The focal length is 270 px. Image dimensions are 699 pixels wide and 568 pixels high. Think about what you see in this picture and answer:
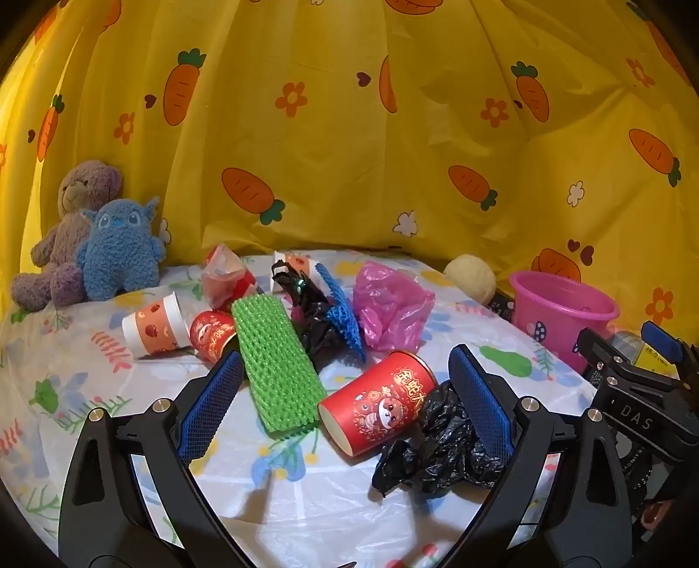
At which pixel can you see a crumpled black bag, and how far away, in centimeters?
(437, 450), 14.4 centimeters

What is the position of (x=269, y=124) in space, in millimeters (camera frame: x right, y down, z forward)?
(-166, -333, 492)

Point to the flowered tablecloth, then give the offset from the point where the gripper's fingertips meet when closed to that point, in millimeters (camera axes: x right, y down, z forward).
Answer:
[306,503], offset (-28, 128, 9)

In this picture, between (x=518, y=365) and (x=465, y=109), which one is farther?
(x=465, y=109)

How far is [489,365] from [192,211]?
556 mm

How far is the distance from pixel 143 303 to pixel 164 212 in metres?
0.199

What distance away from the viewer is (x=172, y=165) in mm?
399

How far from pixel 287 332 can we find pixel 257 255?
370 millimetres

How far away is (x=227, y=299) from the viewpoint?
0.963ft

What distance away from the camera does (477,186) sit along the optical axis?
0.635 meters

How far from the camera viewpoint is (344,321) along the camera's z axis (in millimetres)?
277

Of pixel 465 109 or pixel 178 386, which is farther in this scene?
pixel 465 109

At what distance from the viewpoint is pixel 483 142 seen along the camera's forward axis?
57.5 cm

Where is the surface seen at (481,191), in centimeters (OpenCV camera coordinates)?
(37.5, -24.0, 64.0)

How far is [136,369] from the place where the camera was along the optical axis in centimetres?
22.9

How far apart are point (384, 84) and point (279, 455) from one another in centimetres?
58.1

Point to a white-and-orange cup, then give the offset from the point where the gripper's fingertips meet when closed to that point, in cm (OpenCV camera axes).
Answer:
(153,328), offset (-21.8, 2.2, 11.0)

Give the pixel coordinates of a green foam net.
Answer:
[278,367]

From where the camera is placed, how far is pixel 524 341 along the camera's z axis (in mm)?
341

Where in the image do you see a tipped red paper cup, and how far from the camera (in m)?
(378, 406), 0.177 m

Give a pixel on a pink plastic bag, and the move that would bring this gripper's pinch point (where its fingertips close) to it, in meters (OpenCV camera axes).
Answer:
(389, 306), offset (0.050, -0.003, 0.168)

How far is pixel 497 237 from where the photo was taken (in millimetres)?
688

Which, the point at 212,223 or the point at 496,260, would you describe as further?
the point at 496,260
